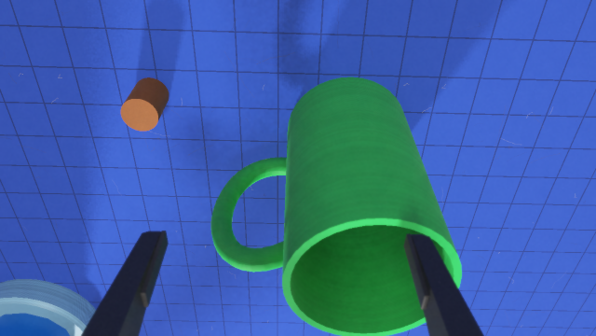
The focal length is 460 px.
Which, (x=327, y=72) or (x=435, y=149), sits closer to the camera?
(x=327, y=72)

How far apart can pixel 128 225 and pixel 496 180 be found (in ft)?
0.800

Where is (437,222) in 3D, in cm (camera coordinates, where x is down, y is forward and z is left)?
(2.0, 16.8, -5.1)

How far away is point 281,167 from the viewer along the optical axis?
246mm

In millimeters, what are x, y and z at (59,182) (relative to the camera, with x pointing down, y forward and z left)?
(9, 291, 151)

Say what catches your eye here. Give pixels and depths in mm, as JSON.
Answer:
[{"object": "mug", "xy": [339, 190], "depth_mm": 173}, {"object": "cap", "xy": [145, 105], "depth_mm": 231}]

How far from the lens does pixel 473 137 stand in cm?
27.2

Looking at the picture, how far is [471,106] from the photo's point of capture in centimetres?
26.0

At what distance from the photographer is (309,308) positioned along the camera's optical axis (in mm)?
193

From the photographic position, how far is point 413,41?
237 millimetres

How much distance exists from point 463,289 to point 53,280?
1.020 ft

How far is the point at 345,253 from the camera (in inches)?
9.16

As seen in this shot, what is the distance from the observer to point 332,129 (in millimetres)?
209

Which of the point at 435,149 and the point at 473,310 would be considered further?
the point at 473,310

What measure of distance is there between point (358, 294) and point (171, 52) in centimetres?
15.4

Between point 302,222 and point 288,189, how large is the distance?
0.121 ft

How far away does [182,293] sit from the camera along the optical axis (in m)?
0.355

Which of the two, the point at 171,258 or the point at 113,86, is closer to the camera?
the point at 113,86
